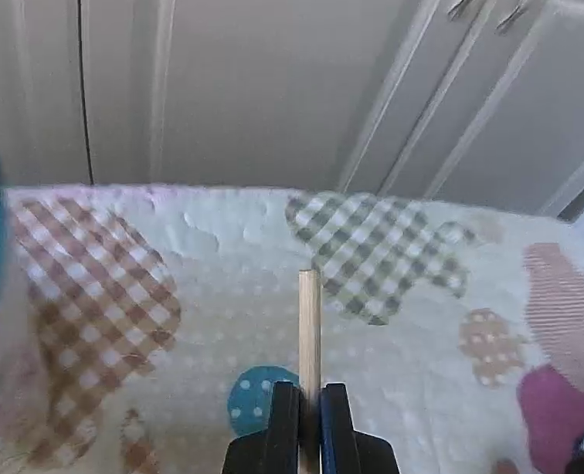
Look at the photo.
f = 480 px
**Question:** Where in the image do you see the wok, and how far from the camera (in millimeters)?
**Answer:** not in frame

**Question:** What's the range from the camera to the quilted patchwork cloth at 389,322? In millimeters, please. No need to be exact. Just the number.
**Answer:** 260

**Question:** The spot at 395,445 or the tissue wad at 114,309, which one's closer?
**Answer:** no tissue wad in this image

